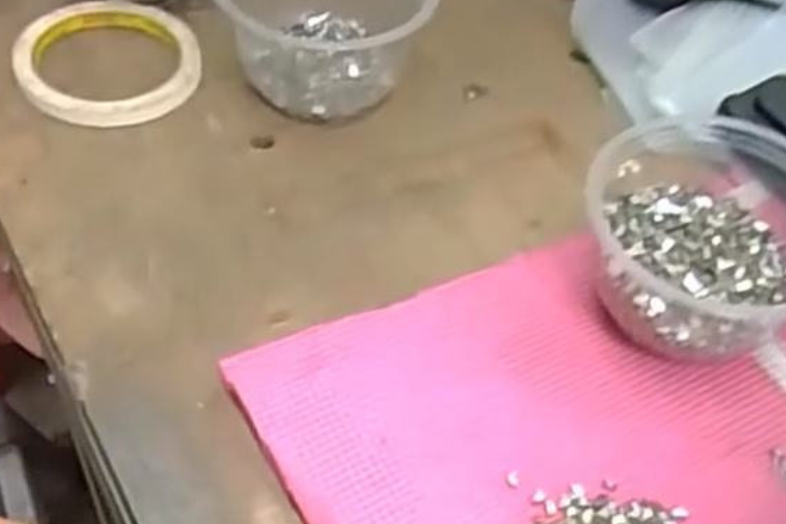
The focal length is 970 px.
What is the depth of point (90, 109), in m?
0.525
